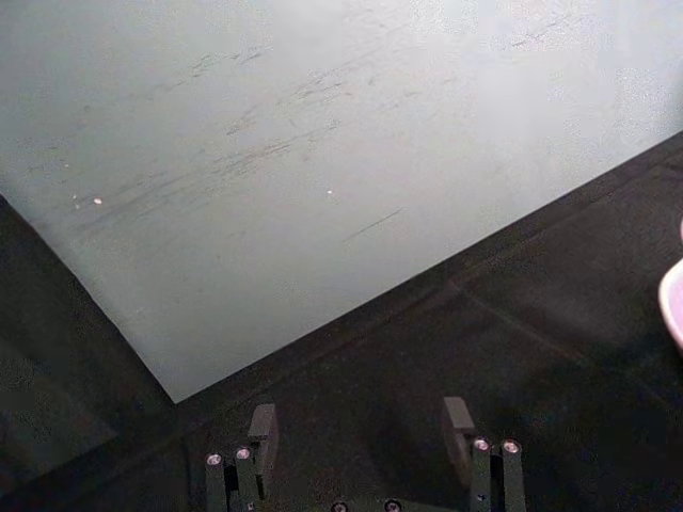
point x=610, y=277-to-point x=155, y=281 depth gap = 31.2 centimeters
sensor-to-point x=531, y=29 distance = 76.0 centimeters
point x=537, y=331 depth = 33.7 centimeters
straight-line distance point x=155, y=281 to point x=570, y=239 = 59.0 centimeters
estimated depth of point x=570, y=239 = 41.8 centimeters
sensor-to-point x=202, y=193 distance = 65.4 centimeters
